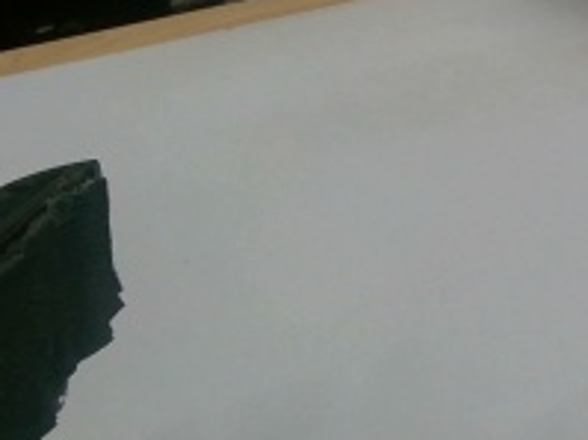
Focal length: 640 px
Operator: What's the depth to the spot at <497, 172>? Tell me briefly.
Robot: Looks like 25.9 centimetres.
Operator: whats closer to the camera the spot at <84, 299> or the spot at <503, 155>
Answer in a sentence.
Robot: It's the spot at <84, 299>.
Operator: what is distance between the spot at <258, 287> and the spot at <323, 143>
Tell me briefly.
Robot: Best guess: 9.1 centimetres.
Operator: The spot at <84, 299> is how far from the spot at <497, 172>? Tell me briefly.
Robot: About 20.7 centimetres.
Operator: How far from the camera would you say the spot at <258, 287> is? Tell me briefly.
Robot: Roughly 23.0 centimetres from the viewpoint.
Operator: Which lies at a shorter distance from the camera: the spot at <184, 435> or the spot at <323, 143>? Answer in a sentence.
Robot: The closer one is the spot at <184, 435>.
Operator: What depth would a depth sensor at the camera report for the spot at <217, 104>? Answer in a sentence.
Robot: It's 33.5 centimetres away.
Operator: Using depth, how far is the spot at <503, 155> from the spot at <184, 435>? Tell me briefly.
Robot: Roughly 16.8 centimetres in a straight line.
